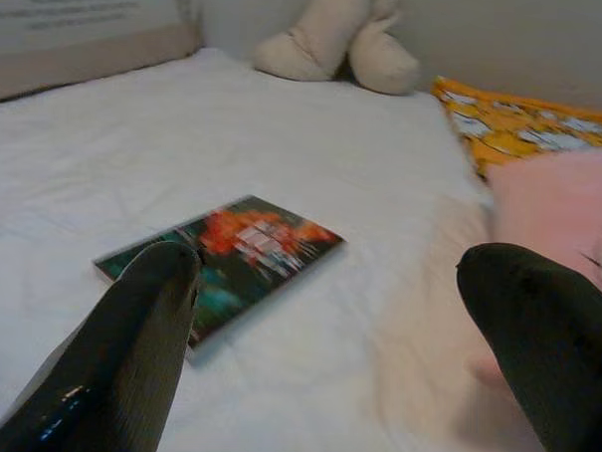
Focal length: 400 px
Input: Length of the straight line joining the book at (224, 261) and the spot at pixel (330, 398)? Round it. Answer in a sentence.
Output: Going straight from the book at (224, 261) to the spot at pixel (330, 398) covers 16 centimetres.
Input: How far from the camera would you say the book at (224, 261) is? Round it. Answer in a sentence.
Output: Measured from the camera, the book at (224, 261) is 37 centimetres away.
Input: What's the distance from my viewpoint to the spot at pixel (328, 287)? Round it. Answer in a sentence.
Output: Along the camera's viewing axis, the spot at pixel (328, 287) is 38 centimetres out.
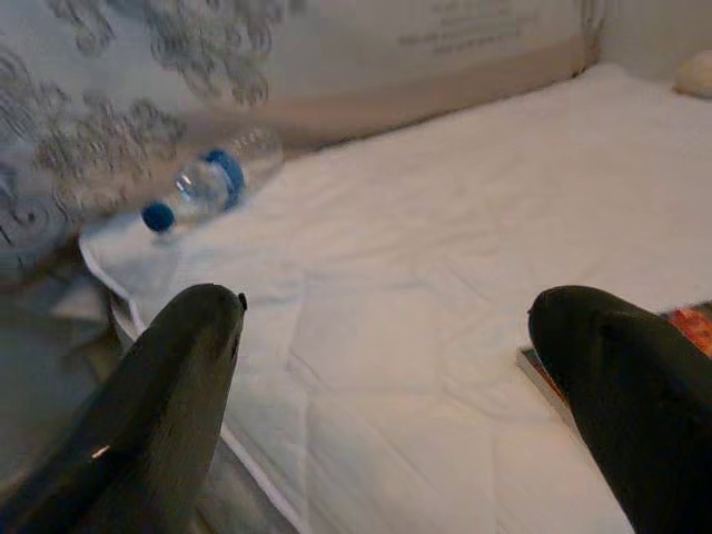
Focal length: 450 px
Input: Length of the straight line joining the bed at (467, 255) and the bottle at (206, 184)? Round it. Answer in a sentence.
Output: Going straight from the bed at (467, 255) to the bottle at (206, 184) covers 28 centimetres.
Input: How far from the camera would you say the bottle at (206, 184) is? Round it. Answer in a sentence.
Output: Measured from the camera, the bottle at (206, 184) is 48 centimetres away.
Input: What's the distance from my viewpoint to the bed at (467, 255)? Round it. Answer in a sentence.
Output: Along the camera's viewing axis, the bed at (467, 255) is 45 centimetres out.
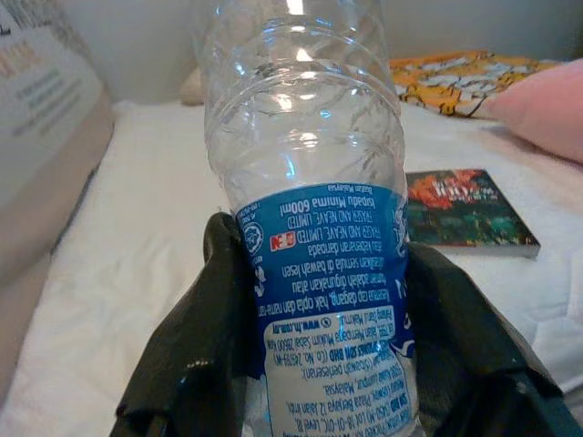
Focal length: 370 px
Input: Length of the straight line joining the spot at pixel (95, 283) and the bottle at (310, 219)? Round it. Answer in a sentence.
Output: Going straight from the spot at pixel (95, 283) to the bottle at (310, 219) covers 42 centimetres.
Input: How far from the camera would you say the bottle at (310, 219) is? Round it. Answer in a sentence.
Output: Measured from the camera, the bottle at (310, 219) is 7 centimetres away.
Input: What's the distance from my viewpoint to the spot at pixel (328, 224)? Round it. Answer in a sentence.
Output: Along the camera's viewing axis, the spot at pixel (328, 224) is 7 centimetres out.
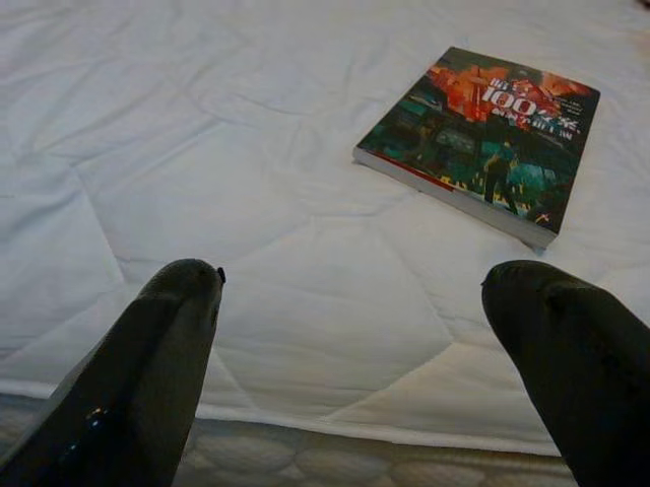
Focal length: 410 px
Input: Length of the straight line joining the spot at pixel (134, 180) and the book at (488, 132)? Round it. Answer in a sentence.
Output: Going straight from the spot at pixel (134, 180) to the book at (488, 132) covers 25 centimetres.
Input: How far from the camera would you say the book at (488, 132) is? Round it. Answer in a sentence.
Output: Measured from the camera, the book at (488, 132) is 31 centimetres away.
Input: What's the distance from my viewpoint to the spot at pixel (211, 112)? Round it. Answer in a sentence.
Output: Along the camera's viewing axis, the spot at pixel (211, 112) is 31 centimetres out.
